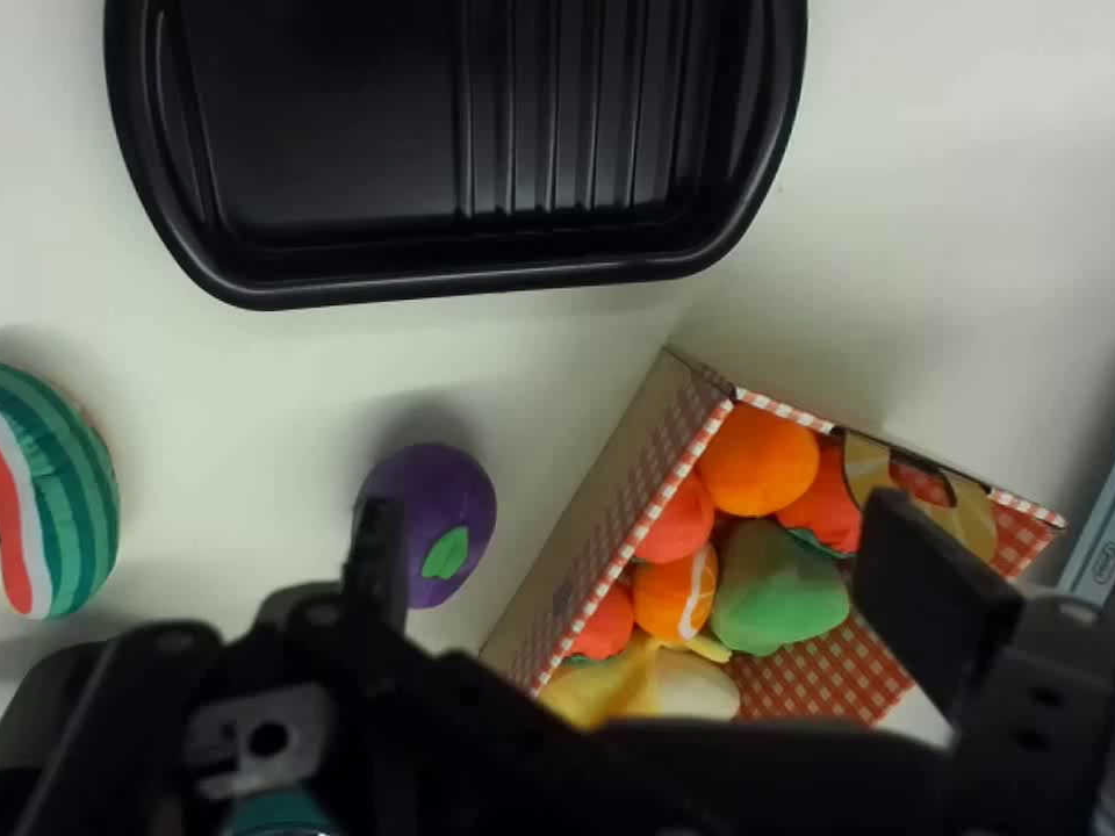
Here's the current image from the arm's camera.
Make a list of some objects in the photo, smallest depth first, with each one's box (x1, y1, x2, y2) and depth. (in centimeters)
- black baking tray: [105, 0, 806, 309], 34.7 cm
- purple plush eggplant: [360, 444, 497, 608], 35.6 cm
- red checkered box: [481, 348, 1065, 725], 35.7 cm
- orange toy fruit: [697, 404, 819, 517], 39.6 cm
- orange toy fruit: [635, 473, 714, 563], 40.5 cm
- orange toy fruit: [776, 447, 862, 554], 41.6 cm
- green toy pepper: [708, 519, 850, 656], 42.5 cm
- orange toy fruit: [632, 543, 718, 646], 43.2 cm
- orange toy fruit: [571, 585, 634, 661], 43.6 cm

